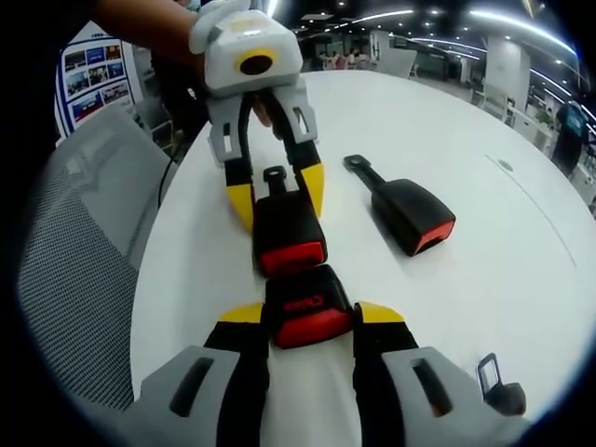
> Find the distance between the spot at 426,326 and the camera. (Unit: inches) Round it. Just the number.
4
> Find the distance between the spot at 220,150 and the camera. (Unit: inches) Round it. Just the number.
6
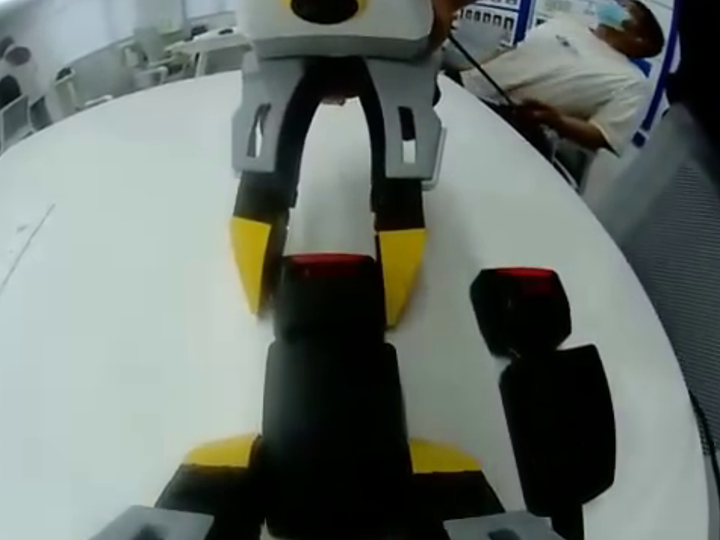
> Find the distance between the spot at 527,164 and the camera. (Unit: inches) Round it. Just the number.
12
> Find the distance between the spot at 121,440 and the camera. (Unit: inches) Round it. Just the number.
4
